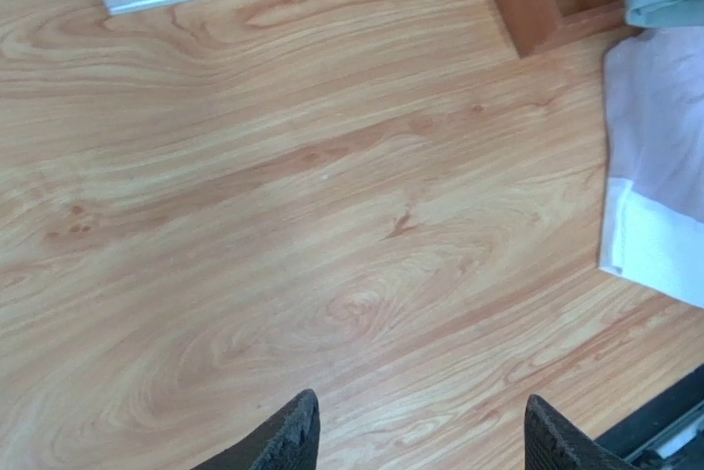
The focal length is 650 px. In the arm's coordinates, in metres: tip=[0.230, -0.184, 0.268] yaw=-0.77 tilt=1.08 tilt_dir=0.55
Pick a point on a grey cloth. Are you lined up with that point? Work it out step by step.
Grey cloth: at (661, 0)
Going straight down, the gripper lands at: (237, 412)
Gap right in the picture ≈ 0.266 m
Gap up in the picture ≈ 0.297 m
Picture right, in the arm's axes = (cos(yaw), sin(yaw)) = (cos(-0.77), sin(-0.77)) = (0.718, -0.696)
Picture up, in the arm's axes = (-sin(yaw), cos(yaw)) = (0.696, 0.718)
Move = gap right × picture right + gap up × picture up = 0.266 × (0.718, -0.696) + 0.297 × (0.696, 0.718) = (0.398, 0.028) m
Target = tip + move = (0.230, -0.184) + (0.398, 0.028) = (0.628, -0.156) m
Length of the move = √(0.398² + 0.028²) = 0.399 m
Lined up (within 0.02 m)? 0.399 ≥ 0.02, so no
